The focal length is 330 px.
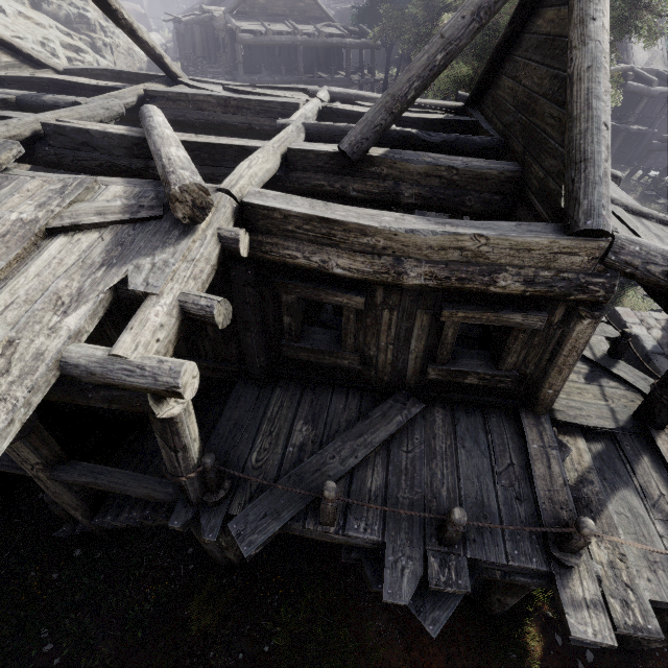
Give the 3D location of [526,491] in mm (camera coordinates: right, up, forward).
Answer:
(2784, -2271, 4828)

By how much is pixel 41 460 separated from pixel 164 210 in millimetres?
3772

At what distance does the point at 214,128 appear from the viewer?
9484 millimetres

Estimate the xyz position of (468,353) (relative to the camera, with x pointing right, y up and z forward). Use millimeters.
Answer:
(2190, -315, 5453)

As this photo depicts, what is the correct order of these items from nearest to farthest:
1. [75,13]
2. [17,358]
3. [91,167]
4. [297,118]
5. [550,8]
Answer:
[17,358]
[550,8]
[91,167]
[297,118]
[75,13]

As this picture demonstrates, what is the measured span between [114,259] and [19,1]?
27.7m

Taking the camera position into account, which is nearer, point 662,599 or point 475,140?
point 662,599

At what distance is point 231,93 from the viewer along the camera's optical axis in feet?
32.1

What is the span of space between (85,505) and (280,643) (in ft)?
12.7

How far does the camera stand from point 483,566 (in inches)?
170

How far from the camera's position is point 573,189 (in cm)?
387

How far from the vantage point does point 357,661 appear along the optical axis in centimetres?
552

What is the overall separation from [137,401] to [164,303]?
38.3 inches

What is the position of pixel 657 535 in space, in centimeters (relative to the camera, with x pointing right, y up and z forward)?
(443, -277, 458)

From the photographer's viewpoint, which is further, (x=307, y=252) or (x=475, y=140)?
(x=475, y=140)

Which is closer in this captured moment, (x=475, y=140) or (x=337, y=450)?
(x=337, y=450)

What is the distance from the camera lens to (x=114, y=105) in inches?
310

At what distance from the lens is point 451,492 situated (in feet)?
15.6

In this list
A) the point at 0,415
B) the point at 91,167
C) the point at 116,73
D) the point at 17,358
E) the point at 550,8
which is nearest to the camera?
the point at 0,415

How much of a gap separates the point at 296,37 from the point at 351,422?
29.5m

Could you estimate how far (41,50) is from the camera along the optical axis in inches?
677

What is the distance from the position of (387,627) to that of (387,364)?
463 centimetres

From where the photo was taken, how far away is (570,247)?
3.87 metres
